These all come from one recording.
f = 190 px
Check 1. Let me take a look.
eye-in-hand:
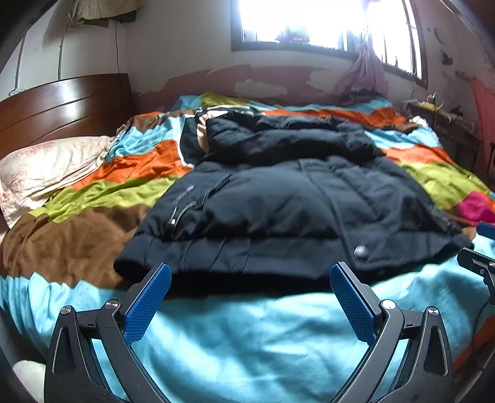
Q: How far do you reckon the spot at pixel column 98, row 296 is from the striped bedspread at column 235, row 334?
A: 139 mm
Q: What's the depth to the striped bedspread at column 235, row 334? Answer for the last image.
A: 110 mm
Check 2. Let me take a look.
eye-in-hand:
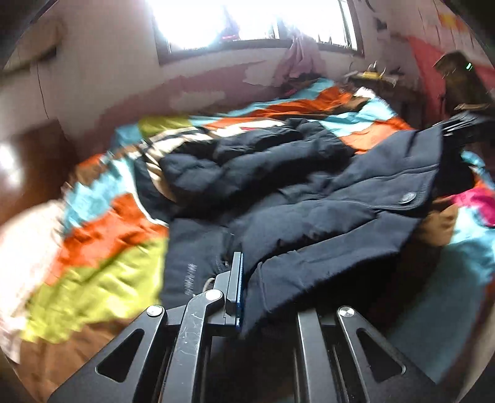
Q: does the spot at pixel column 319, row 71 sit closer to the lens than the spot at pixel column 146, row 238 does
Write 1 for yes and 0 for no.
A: 0
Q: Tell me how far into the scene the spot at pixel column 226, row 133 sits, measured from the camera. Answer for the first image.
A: 464 mm
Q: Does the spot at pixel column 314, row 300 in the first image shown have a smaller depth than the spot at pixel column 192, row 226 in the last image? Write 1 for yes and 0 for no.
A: 1
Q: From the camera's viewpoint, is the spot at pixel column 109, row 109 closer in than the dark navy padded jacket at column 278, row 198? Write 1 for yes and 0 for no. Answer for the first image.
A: 0
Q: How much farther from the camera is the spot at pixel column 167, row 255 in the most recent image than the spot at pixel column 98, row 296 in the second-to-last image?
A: 125 mm
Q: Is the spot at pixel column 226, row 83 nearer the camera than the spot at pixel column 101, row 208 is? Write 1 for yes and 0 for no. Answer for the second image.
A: 0
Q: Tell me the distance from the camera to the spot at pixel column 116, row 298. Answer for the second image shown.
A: 228 mm
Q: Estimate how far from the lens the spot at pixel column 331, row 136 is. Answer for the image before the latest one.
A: 406 mm
